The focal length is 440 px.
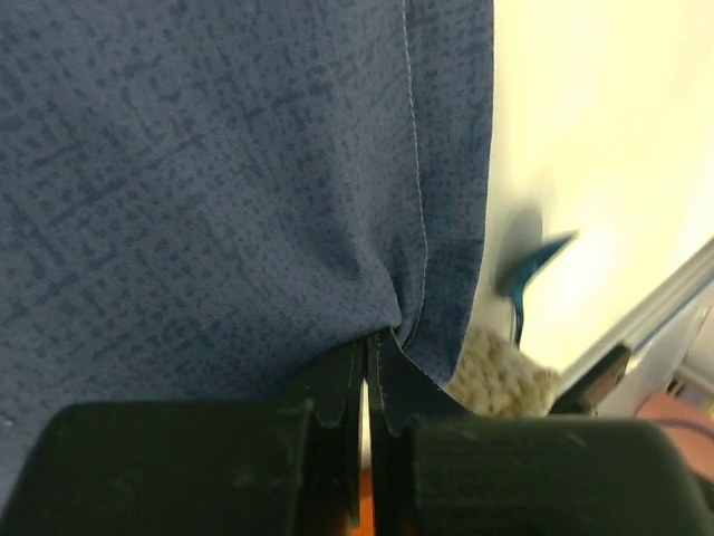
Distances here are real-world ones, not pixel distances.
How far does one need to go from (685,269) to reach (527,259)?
11.42 inches

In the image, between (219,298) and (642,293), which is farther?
(642,293)

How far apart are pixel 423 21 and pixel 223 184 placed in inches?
2.44

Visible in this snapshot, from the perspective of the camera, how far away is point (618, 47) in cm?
15.5

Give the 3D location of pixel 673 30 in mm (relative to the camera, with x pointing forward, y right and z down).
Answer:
(170, 123, -94)

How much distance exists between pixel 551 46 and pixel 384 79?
0.213 feet

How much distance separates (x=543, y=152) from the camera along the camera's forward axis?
163 millimetres

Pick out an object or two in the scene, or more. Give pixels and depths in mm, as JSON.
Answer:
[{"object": "cloth", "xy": [223, 168], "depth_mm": 90}]

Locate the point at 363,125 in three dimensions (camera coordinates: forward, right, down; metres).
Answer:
(0.105, 0.000, -0.034)

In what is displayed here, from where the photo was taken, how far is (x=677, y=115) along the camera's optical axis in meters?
0.21

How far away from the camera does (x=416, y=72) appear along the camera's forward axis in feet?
0.37

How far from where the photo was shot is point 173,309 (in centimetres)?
9.5

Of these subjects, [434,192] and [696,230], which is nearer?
[434,192]

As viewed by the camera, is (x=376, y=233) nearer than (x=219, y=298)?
No

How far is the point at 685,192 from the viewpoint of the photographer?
28.2 centimetres

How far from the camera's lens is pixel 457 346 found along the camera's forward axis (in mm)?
161

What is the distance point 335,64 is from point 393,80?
0.02 metres

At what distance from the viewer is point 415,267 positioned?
14.3cm
